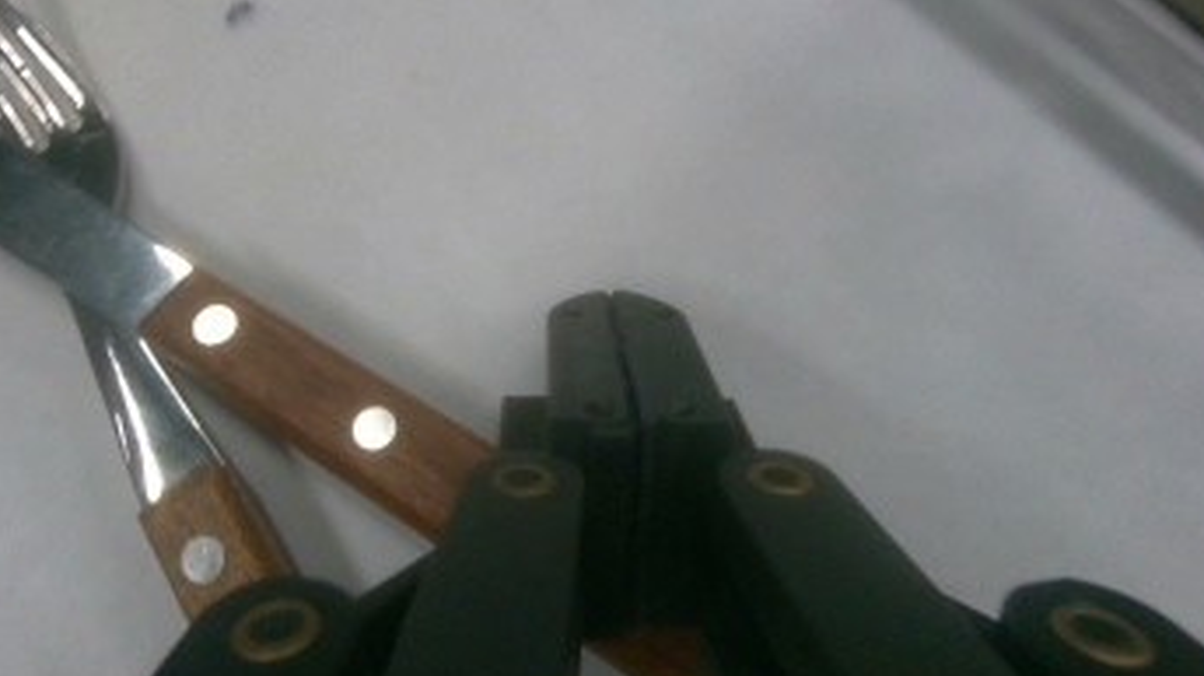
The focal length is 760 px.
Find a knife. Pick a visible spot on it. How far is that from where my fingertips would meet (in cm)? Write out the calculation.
Where the fingertips would meet: pixel (601, 345), depth ≈ 11.2 cm
Knife: pixel (323, 404), depth ≈ 8.7 cm
Forward = object depth - fingertip depth = 8.7 - 11.2 = -2.5 cm
Right of the fingertips ≈ -3.4 cm
Down from the fingertips ≈ 0.5 cm
Distance = √(forward² + right² + down²) = √((-2.5)² + (-3.4)² + 0.5²) = 4.2 cm
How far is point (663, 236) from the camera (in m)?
0.12
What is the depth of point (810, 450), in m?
0.11
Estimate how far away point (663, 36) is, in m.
0.12
